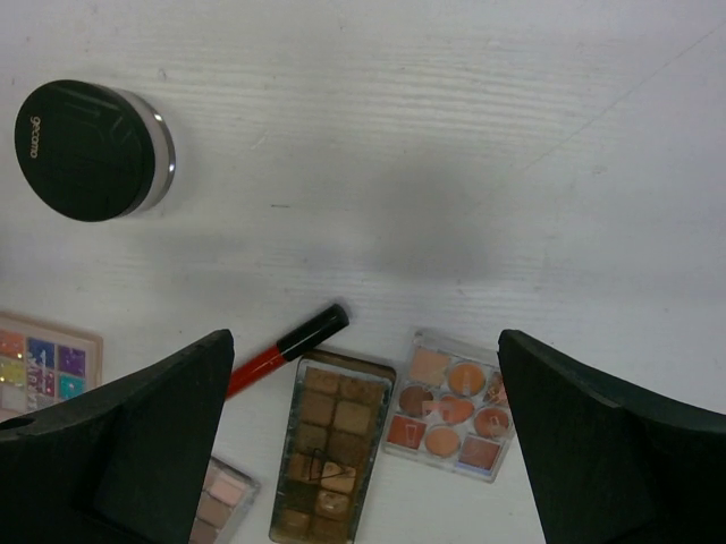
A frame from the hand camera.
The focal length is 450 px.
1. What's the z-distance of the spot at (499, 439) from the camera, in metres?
0.24 metres.
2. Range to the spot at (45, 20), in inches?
8 inches.
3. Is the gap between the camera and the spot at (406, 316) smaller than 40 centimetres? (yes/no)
Yes.
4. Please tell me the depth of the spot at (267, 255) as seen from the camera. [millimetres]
229 millimetres.
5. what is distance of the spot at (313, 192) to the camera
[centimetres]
22 centimetres.
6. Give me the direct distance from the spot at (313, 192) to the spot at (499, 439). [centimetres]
16 centimetres.
